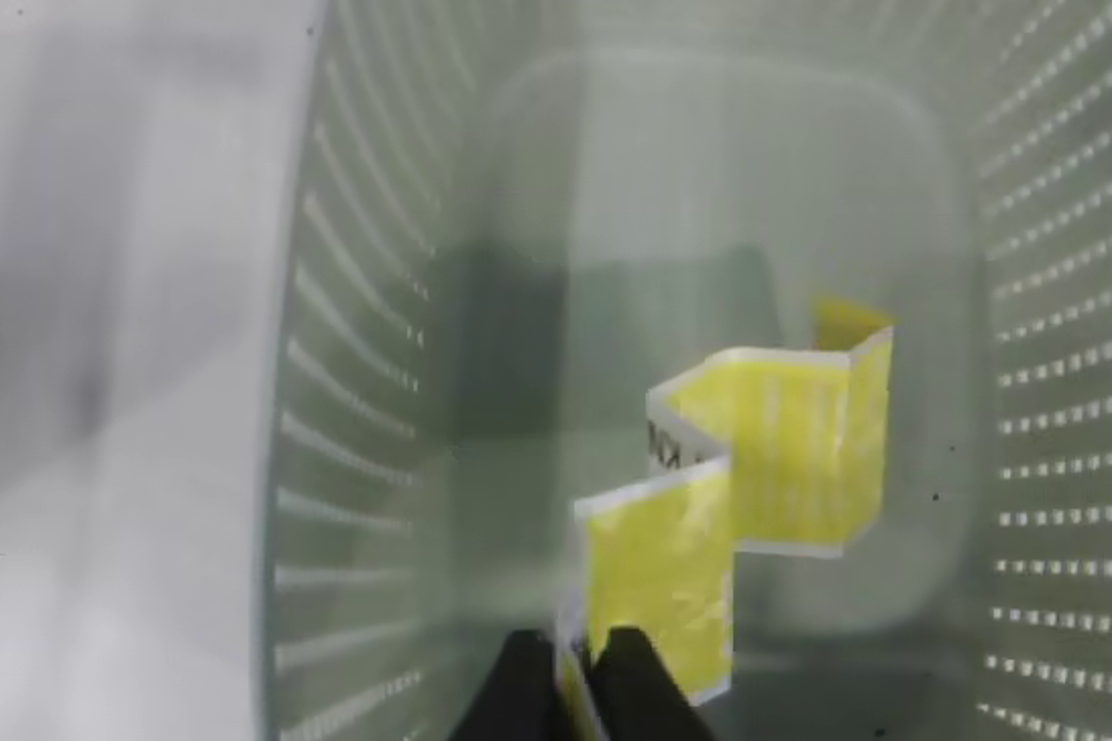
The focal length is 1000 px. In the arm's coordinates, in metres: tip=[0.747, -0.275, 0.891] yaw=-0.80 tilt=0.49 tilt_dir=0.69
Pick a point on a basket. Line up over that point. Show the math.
Basket: pixel (1064, 406)
Spot straight below the gripper: (540, 595)
Offset right in the picture ≈ 0.125 m
Offset up in the picture ≈ 0.044 m
Picture right, in the arm's axes = (cos(yaw), sin(yaw)) = (cos(-0.80), sin(-0.80)) = (0.697, -0.717)
Picture up, in the arm's axes = (-sin(yaw), cos(yaw)) = (0.717, 0.697)
Move = offset right × picture right + offset up × picture up = 0.125 × (0.697, -0.717) + 0.044 × (0.717, 0.697) = (0.119, -0.059) m
Target = tip + move = (0.747, -0.275) + (0.119, -0.059) = (0.866, -0.334) m
Length of the move = √(0.119² + (-0.059)²) = 0.133 m
Lined up before the move (within 0.02 m)? 0.133 ≥ 0.02, so no
